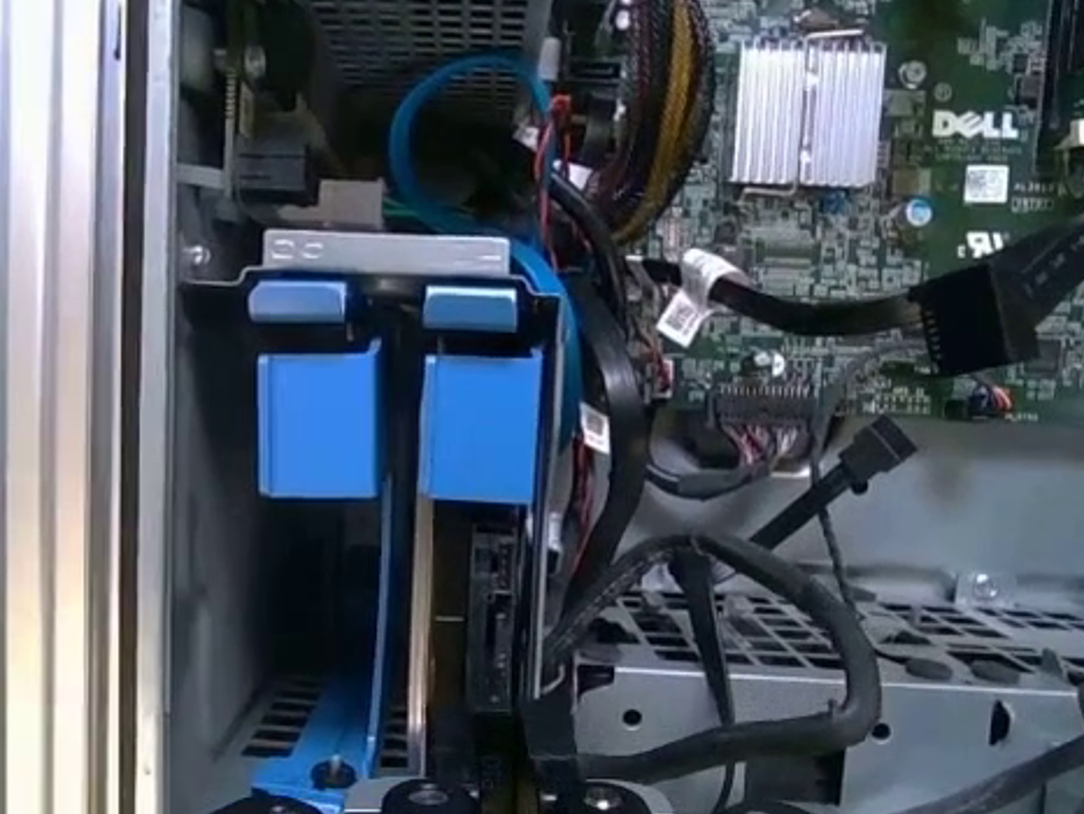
Q: Work out how far the green motherboard near (973, 175) is from the camera's viewpoint.
(1) 49.6 cm
(2) 28.3 cm
(3) 86.9 cm
A: (2) 28.3 cm
Q: What's the range from the camera to the finned silver heatsink near (808, 108)?
(1) 27.8 cm
(2) 13.2 cm
A: (1) 27.8 cm
Q: Estimate the true distance between the green motherboard near (973, 175) and the finned silver heatsink near (808, 108).
(1) 2.9 cm
(2) 5.7 cm
(3) 1.5 cm
(4) 0.8 cm
A: (2) 5.7 cm
Q: Looking at the picture, what's the actual width of the finned silver heatsink near (808, 108)?
(1) 8.8 cm
(2) 4.3 cm
A: (2) 4.3 cm
